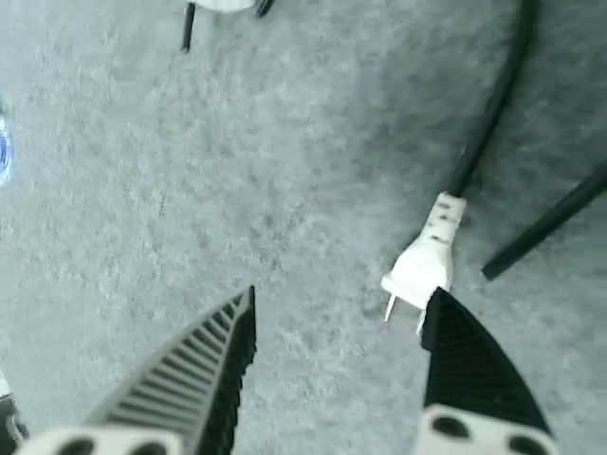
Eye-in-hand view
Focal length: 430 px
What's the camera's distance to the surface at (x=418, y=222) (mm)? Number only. 156
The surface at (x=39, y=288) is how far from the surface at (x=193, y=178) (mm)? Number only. 209
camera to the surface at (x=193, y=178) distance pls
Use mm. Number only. 221
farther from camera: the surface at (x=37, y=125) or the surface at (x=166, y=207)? surface at (x=37, y=125)
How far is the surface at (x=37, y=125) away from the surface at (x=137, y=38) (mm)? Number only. 122
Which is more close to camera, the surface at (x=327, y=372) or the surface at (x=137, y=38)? surface at (x=327, y=372)
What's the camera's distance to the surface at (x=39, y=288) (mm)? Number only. 342
